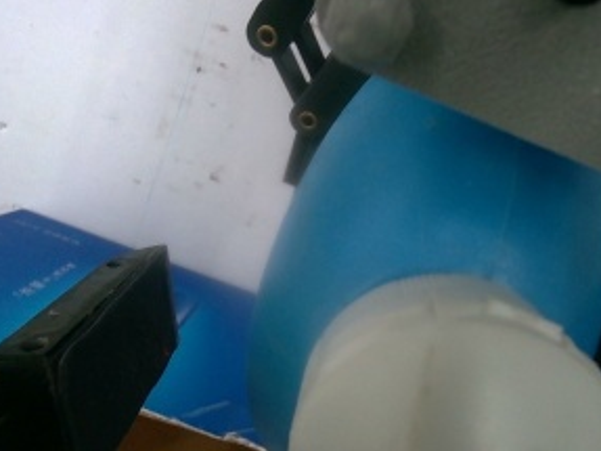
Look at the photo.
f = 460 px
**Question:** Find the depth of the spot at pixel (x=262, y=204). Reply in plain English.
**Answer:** The spot at pixel (x=262, y=204) sits 0.350 m from the camera.

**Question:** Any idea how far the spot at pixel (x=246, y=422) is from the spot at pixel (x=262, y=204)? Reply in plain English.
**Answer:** The spot at pixel (x=246, y=422) and the spot at pixel (x=262, y=204) sit about 0.171 m from each other.

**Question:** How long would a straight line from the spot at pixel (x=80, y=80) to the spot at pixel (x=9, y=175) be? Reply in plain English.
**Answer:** A string stretched from the spot at pixel (x=80, y=80) to the spot at pixel (x=9, y=175) would measure 0.092 m.

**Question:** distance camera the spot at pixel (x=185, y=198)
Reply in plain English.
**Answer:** The camera's distance to the spot at pixel (x=185, y=198) comes out to 0.352 m.

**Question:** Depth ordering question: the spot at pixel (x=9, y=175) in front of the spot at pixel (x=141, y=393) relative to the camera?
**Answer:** no

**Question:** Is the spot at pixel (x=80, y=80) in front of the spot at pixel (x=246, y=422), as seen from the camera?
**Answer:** no

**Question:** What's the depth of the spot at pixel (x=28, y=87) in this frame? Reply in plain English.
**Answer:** The distance from the camera to the spot at pixel (x=28, y=87) is 0.338 m.

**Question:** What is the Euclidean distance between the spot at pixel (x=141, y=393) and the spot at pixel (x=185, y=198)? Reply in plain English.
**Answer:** Measured in 3D, the distance from the spot at pixel (x=141, y=393) to the spot at pixel (x=185, y=198) is 0.278 m.

